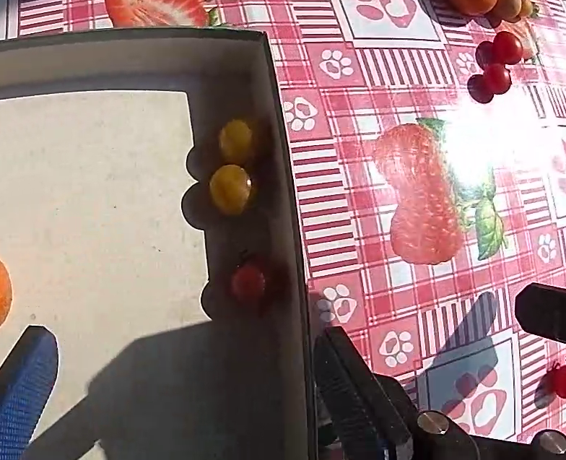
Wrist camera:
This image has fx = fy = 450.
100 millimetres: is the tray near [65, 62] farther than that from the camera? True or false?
True
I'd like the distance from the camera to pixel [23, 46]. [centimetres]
15.8 centimetres
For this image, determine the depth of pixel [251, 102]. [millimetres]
210 millimetres
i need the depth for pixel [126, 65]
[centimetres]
19.1 centimetres
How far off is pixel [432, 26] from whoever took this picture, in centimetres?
25.9 centimetres
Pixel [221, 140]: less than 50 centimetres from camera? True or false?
True
